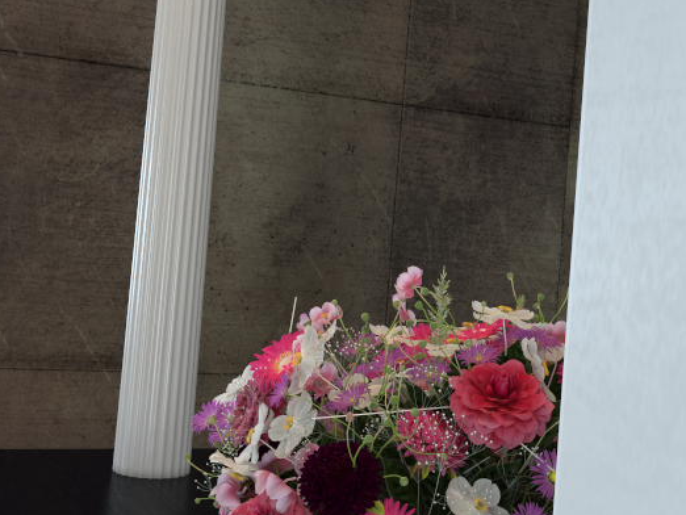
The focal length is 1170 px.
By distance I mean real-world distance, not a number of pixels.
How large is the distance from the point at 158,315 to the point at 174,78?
0.55 metres

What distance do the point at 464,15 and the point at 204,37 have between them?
1875 mm

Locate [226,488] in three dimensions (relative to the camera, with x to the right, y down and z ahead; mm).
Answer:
(-115, 229, 1183)

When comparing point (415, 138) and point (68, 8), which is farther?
point (415, 138)

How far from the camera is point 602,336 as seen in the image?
0.33 m

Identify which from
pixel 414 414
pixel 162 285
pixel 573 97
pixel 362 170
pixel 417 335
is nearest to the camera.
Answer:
pixel 414 414

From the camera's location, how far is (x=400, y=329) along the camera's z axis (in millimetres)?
1231

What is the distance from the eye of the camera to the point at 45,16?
3.79 metres

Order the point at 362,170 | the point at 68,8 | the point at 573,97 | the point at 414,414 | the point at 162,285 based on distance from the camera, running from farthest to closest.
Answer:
1. the point at 573,97
2. the point at 362,170
3. the point at 68,8
4. the point at 162,285
5. the point at 414,414

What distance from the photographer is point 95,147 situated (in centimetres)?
387

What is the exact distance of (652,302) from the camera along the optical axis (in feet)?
1.02

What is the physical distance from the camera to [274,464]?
124cm

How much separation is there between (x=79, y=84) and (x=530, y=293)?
6.13 ft

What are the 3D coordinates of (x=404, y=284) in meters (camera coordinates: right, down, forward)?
(0.06, 0.03, 1.14)

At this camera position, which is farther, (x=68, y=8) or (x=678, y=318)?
(x=68, y=8)

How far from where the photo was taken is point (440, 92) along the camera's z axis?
171 inches

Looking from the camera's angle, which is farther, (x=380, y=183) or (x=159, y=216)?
(x=380, y=183)

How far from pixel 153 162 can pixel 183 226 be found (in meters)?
0.17

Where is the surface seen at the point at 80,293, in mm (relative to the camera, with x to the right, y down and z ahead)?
(-854, 116, 3870)

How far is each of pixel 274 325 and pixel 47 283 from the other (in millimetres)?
785

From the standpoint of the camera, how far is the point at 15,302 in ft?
12.4

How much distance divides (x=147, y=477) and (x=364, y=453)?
5.67 ft

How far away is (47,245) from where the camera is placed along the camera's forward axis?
3.82m
